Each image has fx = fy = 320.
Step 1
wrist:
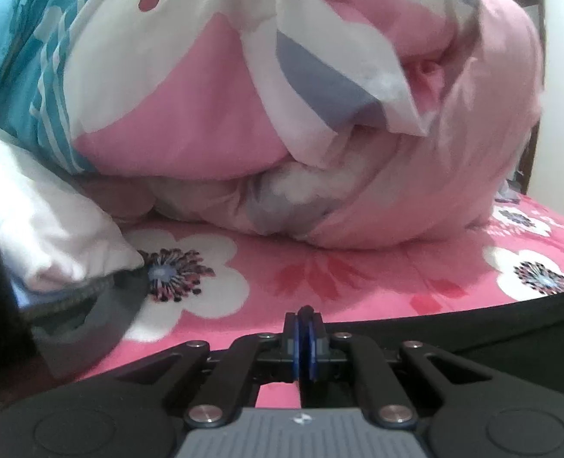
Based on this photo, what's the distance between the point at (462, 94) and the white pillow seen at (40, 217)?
43.5 centimeters

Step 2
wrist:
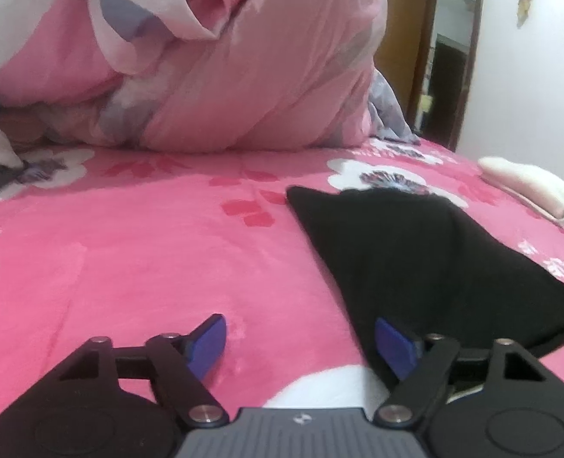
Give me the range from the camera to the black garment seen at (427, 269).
22.8 centimeters

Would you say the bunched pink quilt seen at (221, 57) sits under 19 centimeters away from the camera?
No

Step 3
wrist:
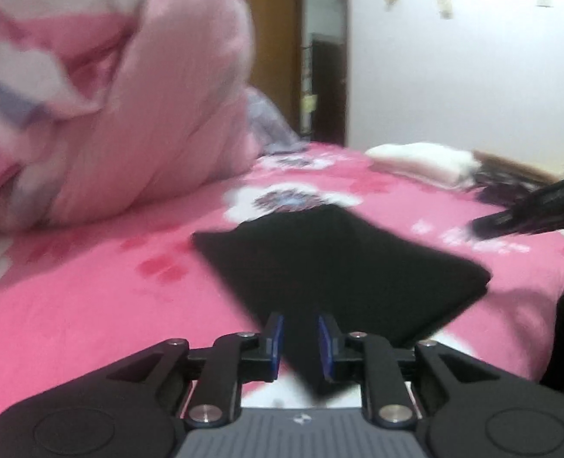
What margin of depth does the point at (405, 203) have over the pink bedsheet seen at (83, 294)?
27.9 centimeters

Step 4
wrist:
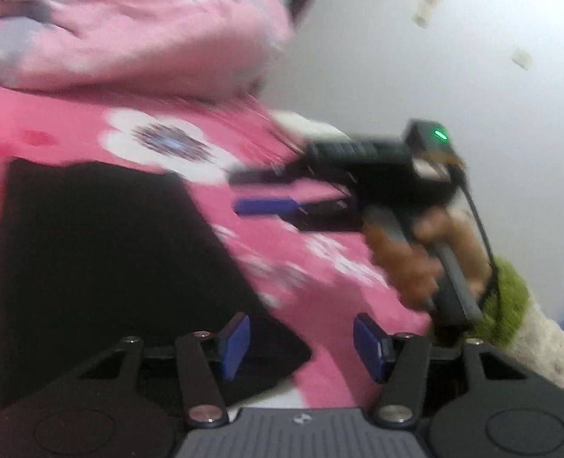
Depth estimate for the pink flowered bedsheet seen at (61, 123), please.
37.9 centimeters

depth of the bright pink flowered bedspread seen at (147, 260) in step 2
22.5 centimeters

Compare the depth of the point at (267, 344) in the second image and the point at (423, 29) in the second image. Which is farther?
The point at (423, 29) in the second image

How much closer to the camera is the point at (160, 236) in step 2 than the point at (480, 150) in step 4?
102.9 centimeters

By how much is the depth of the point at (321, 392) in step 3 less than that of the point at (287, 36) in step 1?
6.8 centimeters

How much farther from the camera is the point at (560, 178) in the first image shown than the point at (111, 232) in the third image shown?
97.3 centimeters

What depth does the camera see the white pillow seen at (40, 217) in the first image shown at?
21.8 centimeters

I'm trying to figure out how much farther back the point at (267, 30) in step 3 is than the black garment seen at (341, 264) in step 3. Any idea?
206.6 centimeters

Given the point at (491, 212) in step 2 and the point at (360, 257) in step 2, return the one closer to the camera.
The point at (360, 257) in step 2

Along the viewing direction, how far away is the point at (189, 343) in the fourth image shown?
9.3 centimeters

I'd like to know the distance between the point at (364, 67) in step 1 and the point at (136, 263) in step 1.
33.0 centimeters

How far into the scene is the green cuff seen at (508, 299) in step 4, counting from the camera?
22.2 centimeters

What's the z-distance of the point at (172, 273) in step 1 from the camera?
38.3 centimeters

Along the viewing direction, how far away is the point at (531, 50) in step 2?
125.4 centimeters

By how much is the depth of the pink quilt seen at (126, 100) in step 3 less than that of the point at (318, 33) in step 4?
146.7 centimeters

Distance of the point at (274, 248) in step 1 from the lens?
46.4 centimeters

